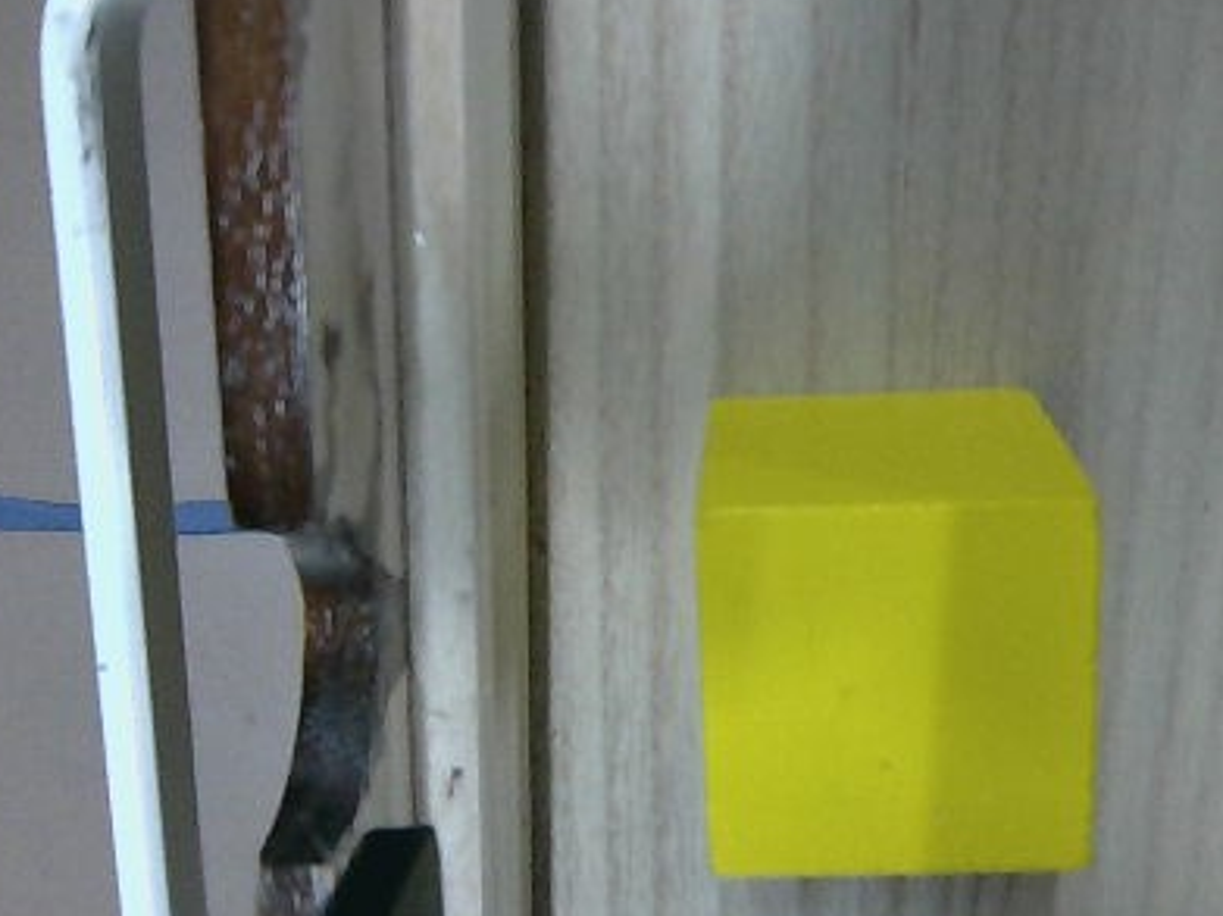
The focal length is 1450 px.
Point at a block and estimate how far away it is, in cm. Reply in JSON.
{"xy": [896, 636], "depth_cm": 17.6}
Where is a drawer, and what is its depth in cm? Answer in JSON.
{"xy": [1005, 45], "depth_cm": 20.8}
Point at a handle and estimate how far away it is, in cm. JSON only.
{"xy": [117, 451], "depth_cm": 18.8}
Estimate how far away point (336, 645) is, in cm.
17.3
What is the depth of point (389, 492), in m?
0.17
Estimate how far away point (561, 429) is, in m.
0.22
